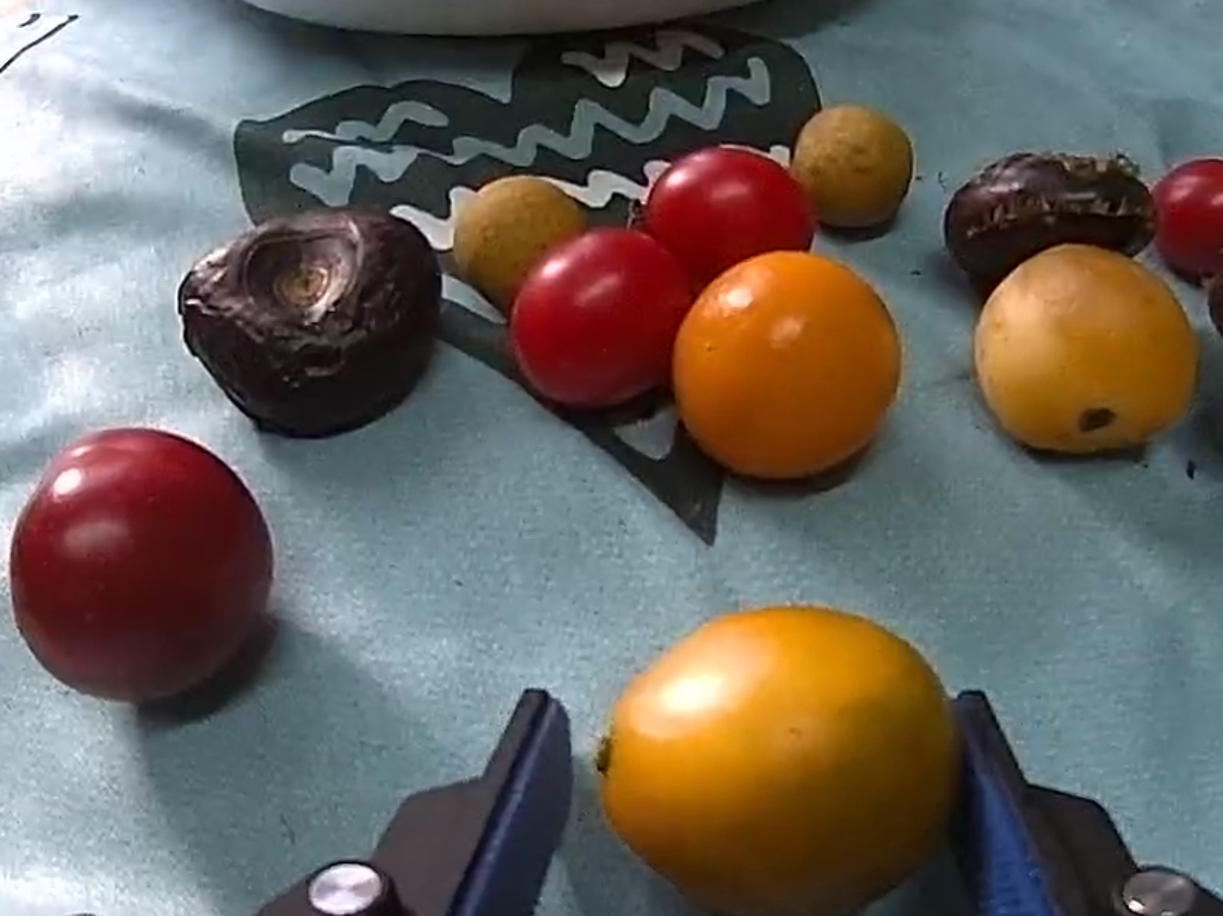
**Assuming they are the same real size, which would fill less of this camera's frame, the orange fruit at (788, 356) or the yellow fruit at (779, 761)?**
The orange fruit.

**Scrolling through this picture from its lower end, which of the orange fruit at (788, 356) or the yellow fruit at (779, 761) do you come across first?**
The yellow fruit.

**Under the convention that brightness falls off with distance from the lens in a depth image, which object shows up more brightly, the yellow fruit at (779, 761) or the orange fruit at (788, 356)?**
The yellow fruit.

